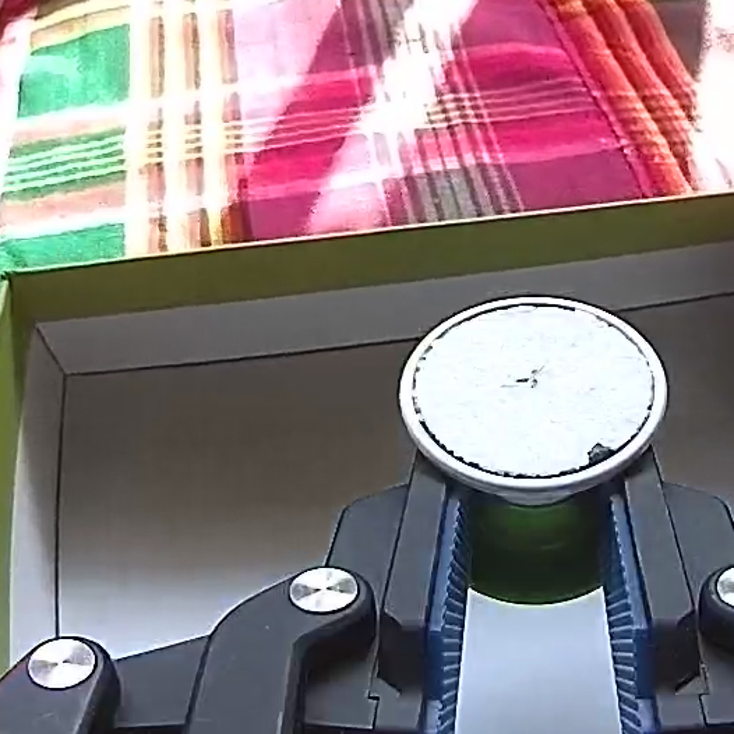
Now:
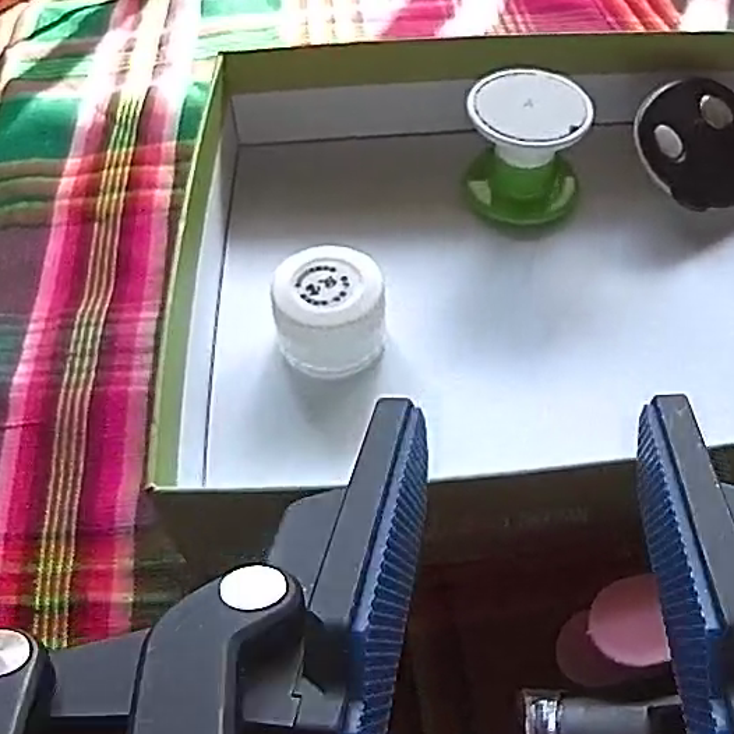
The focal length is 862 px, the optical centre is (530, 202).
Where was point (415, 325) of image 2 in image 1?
hidden
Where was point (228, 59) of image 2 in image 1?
[15, 282]
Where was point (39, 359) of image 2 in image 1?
out of view
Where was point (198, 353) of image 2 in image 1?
out of view
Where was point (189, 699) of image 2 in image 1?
on the gripper
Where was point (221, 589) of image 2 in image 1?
on the gripper
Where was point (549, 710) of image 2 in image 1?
out of view
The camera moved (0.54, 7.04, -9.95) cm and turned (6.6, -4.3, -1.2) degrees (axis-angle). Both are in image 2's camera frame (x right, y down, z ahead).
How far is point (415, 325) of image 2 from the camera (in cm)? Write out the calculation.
Match in image 1: hidden, so can't triangulate
Depth ≈ 21.2 cm
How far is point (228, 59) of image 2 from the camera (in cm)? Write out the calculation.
Match in image 1: (15, 282)
Lens distortion: too large to triangulate
Depth ≈ 23.9 cm
